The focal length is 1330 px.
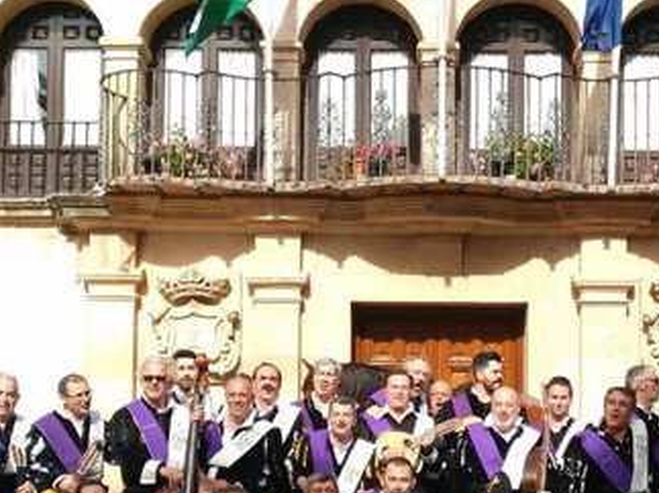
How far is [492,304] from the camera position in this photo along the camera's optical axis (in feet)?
50.5

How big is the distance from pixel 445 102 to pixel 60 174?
4.96 meters

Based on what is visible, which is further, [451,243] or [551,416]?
[451,243]

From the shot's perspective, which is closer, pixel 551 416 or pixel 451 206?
pixel 551 416

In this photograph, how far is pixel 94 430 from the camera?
9.81m

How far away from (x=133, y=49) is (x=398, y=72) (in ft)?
10.7

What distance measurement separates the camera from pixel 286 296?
15157 millimetres

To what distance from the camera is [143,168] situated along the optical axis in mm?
15491

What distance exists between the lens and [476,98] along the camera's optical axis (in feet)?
53.8

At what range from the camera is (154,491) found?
32.1ft

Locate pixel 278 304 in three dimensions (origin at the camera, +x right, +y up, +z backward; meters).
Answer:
(-0.58, -0.67, -15.18)

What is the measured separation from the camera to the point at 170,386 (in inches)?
399

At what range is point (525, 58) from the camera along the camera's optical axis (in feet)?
54.3

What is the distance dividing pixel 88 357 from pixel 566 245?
5.64 m

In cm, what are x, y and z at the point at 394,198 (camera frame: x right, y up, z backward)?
(73, 53, -1472)

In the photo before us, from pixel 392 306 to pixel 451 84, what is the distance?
2750 millimetres

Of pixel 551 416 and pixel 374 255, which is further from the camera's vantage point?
pixel 374 255

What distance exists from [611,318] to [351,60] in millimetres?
4600

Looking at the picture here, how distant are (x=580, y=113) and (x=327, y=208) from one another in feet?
11.1

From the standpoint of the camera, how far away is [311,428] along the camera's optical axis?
32.2 feet

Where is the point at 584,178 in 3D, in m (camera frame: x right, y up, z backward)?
(2.96, 0.79, -15.29)
